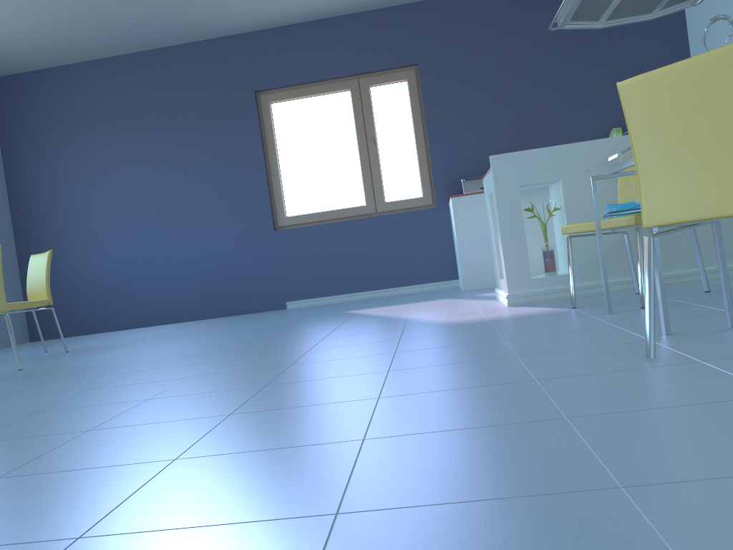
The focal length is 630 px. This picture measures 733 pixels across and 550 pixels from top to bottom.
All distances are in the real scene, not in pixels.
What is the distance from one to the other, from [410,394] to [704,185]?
848 mm

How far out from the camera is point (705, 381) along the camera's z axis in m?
1.33

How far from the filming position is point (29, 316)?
19.7 ft

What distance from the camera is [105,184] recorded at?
231 inches

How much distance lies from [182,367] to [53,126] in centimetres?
422

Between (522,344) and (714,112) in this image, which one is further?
(522,344)

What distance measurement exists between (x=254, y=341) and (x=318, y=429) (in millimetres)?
2043

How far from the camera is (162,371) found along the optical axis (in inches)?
105

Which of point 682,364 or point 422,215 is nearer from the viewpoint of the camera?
point 682,364

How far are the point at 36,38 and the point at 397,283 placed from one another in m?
3.61

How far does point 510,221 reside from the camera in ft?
11.0

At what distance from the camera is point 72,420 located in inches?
73.1

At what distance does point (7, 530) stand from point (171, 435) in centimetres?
50

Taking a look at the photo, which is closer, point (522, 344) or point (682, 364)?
point (682, 364)

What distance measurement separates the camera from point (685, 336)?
186 cm

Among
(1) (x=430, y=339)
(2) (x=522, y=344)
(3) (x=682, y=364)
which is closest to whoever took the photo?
(3) (x=682, y=364)

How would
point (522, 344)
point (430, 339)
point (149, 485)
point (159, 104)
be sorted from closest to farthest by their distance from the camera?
point (149, 485) < point (522, 344) < point (430, 339) < point (159, 104)

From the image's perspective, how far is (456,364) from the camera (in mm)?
1910

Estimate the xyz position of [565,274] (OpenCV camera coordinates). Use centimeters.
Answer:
(104, 0, 332)

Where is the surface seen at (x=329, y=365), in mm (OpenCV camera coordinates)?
(-128, 315, 2210)

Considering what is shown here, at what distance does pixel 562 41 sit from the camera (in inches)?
212

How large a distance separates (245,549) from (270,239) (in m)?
5.00

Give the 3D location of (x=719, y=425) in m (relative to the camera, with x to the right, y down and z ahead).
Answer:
(0.58, 0.25, 1.04)
